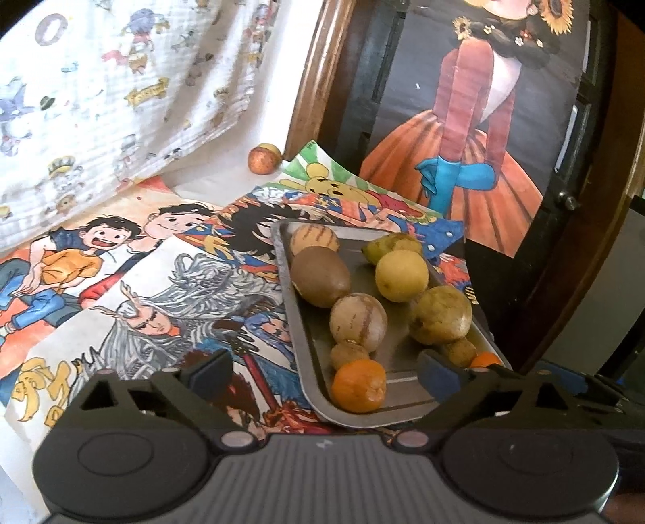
1. In this picture, how far from the camera is pixel (186, 288)?
1: 24.6 centimetres
2: 118.0 centimetres
3: 53.9 centimetres
1
2. How far does pixel (544, 231) lie from the point of view of this shot?
1: 136.7 centimetres
2: 80.6 centimetres
3: 231.7 centimetres
2
3. What's the distance to pixel (208, 153) from the camera position?
1: 79.9 centimetres
2: 50.9 centimetres
2
